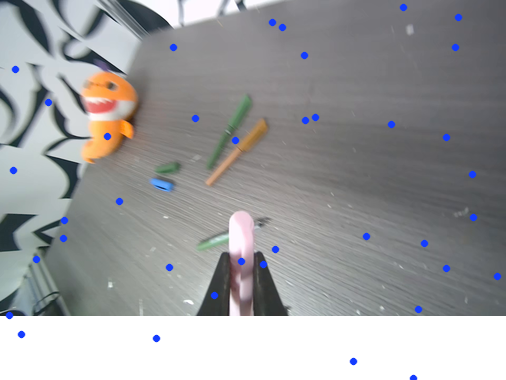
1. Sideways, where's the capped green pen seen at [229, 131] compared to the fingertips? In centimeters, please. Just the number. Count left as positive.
1.7
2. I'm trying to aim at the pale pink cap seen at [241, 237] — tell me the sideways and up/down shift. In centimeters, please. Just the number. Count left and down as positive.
-0.1, -2.0
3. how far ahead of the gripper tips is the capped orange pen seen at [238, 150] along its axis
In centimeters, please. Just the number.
20.1
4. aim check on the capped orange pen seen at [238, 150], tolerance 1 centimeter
no
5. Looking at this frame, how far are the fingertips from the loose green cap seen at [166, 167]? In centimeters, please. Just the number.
30.2
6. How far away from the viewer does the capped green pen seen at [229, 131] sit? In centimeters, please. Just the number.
31.0
